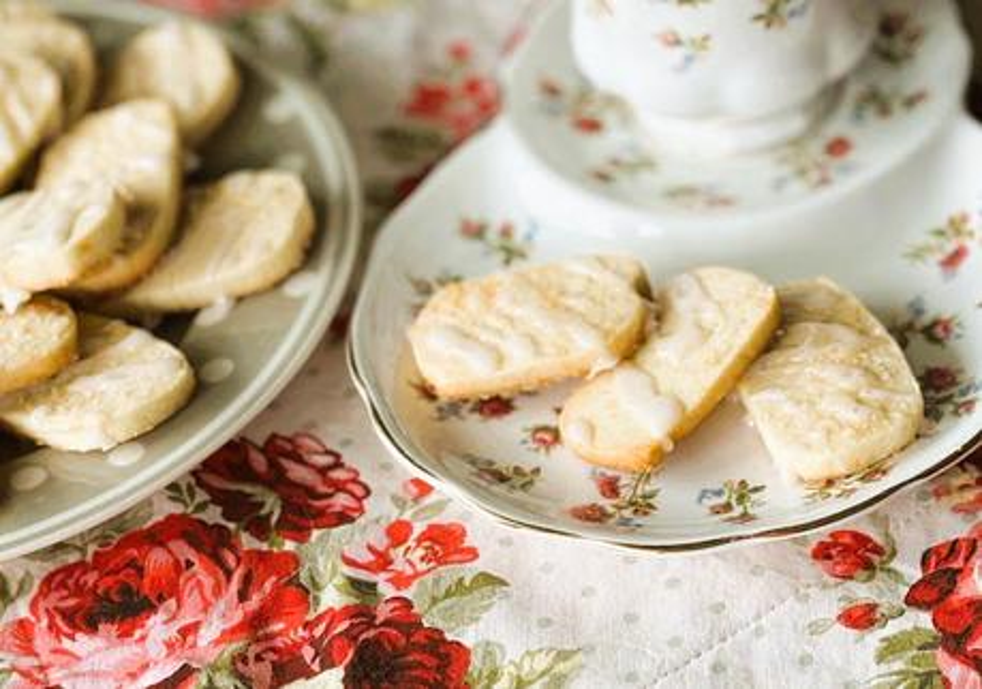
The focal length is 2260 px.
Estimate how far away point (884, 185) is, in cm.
63.7
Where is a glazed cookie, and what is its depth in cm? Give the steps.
Pixel: (529, 326)
Edge pixels: (416, 356), (642, 300)
Size in the image = √((642 − 416)² + (356 − 300)²) = 233 px
Real size ≈ 6.2 cm
Depth = focal length × real size ÷ size in the image = 2260 × 6.2 ÷ 233 = 60.1 cm
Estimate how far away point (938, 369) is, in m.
0.591
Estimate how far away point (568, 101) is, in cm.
68.8
